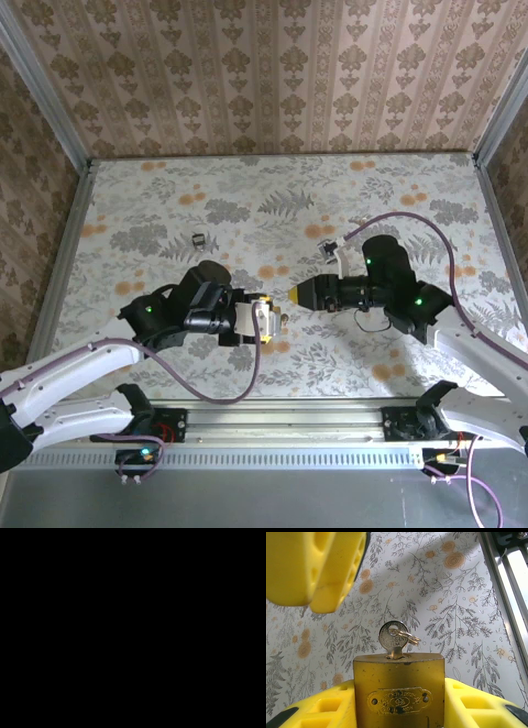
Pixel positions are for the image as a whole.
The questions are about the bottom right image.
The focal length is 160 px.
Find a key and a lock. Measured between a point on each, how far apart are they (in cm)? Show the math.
Key: at (393, 638), depth: about 8.3 cm
Lock: at (399, 689), depth: about 7.7 cm
Difference across the image: about 2.5 cm
Depth difference = 8.3 - 7.7 = 0.6 cm
Straight-line distance = sqrt(difference across the image^2 + depth difference^2) = sqrt(2.5^2 + 0.6^2) = 2.6 cm
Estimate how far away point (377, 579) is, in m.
0.377
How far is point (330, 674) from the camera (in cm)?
33.9
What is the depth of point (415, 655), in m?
0.090
